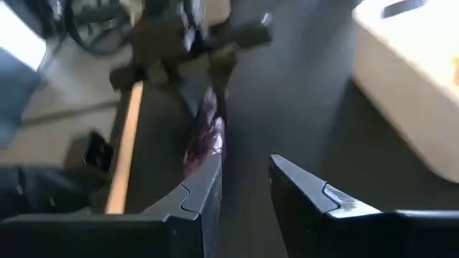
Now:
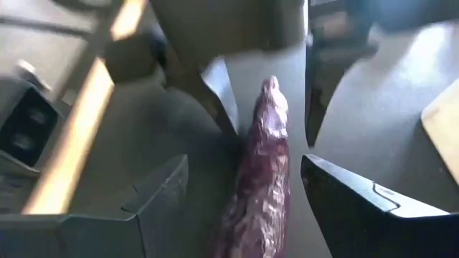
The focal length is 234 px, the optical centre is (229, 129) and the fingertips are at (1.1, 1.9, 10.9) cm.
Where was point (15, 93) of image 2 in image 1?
[88, 140]
